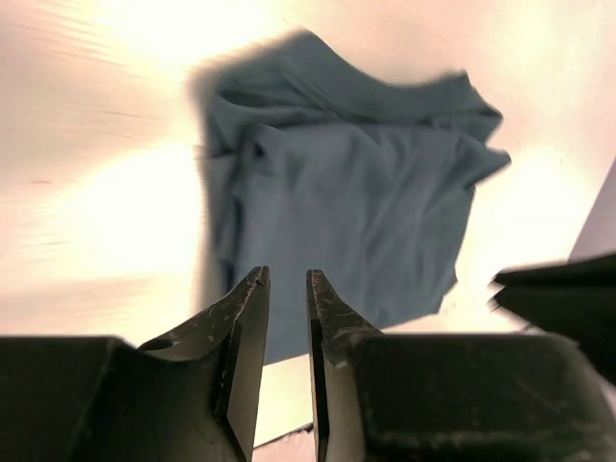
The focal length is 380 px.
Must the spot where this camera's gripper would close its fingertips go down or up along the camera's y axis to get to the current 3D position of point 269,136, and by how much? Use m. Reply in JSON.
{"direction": "up", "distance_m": 0.071}

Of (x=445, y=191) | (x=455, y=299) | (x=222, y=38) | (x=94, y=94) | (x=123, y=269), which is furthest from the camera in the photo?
(x=455, y=299)

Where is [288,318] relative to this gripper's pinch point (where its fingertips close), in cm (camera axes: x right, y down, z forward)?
(-0.4, 4.4, 12.8)

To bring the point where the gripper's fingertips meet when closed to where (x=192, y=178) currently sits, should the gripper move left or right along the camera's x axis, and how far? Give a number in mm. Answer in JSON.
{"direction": "left", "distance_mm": 58}

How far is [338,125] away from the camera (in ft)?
0.78

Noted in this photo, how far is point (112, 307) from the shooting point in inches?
8.88

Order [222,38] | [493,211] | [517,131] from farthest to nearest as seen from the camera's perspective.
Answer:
[493,211] → [517,131] → [222,38]

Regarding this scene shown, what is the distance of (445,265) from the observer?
1.203 ft

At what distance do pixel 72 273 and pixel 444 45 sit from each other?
0.30 metres

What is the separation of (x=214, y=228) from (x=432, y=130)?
18.6 cm

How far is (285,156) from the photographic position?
0.22m

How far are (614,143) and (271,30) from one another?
61.0cm

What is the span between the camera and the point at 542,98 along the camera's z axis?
0.40 metres

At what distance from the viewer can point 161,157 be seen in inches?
8.12

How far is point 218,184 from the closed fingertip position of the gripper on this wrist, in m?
0.10

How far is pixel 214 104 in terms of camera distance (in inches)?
8.12

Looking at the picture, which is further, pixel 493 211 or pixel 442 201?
pixel 493 211

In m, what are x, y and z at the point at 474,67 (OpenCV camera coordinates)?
(0.148, -0.143, 0.320)

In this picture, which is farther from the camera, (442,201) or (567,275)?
(442,201)

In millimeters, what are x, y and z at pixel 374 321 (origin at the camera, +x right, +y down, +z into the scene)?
(67, 79, 343)

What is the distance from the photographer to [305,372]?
0.36 m

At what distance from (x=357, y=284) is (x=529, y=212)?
32.9cm

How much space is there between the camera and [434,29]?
0.28m

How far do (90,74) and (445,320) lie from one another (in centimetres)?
46.1

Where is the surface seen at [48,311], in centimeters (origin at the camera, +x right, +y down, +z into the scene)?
(-13.9, 4.2, 20.6)

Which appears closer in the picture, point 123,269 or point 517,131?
point 123,269

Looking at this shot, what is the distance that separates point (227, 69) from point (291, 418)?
0.33 m
